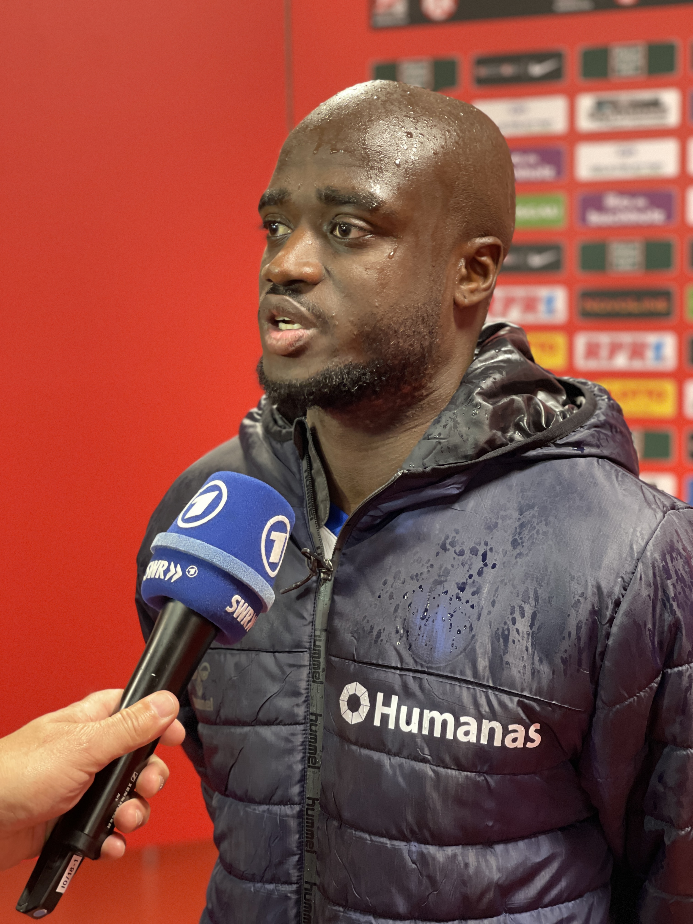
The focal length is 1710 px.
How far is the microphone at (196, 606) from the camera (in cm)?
110.1
